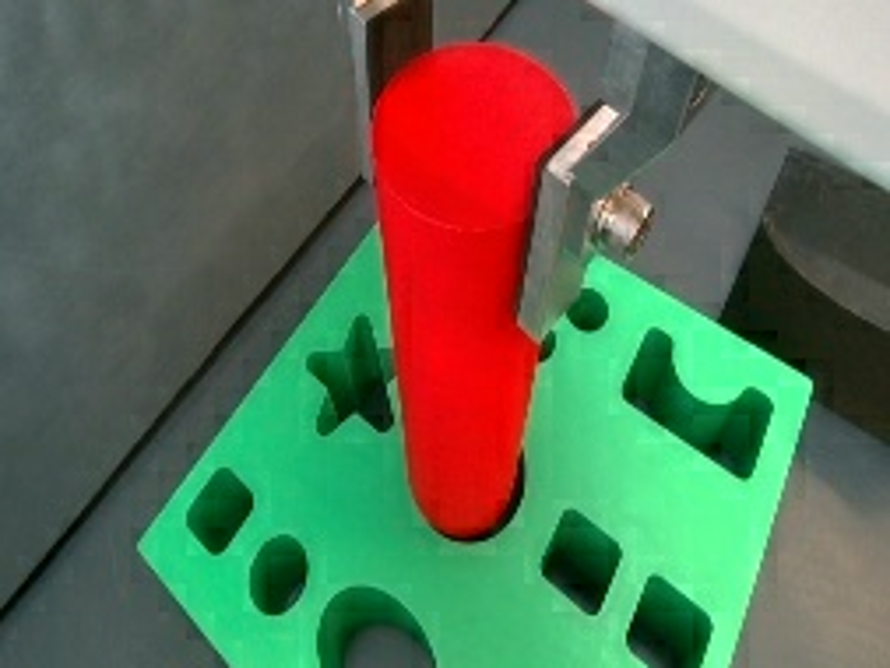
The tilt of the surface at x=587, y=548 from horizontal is 82 deg.
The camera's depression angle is 56 deg.
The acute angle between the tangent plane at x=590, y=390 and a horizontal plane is 1 deg.
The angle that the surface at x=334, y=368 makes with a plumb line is 7 deg.
